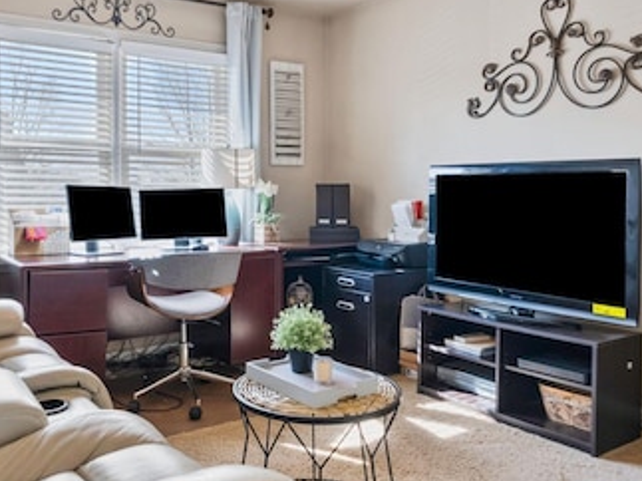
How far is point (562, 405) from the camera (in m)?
2.871
